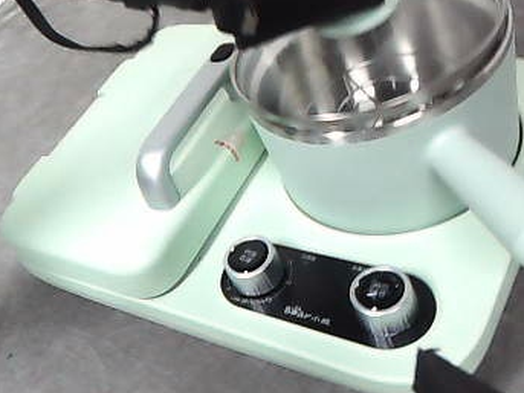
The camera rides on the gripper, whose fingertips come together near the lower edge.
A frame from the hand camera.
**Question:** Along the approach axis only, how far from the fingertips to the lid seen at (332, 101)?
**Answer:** about 30.3 centimeters

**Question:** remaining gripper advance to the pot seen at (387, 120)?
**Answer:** about 23.6 centimeters

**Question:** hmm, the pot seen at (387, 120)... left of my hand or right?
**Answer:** right

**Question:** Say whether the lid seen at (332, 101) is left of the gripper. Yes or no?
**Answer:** no

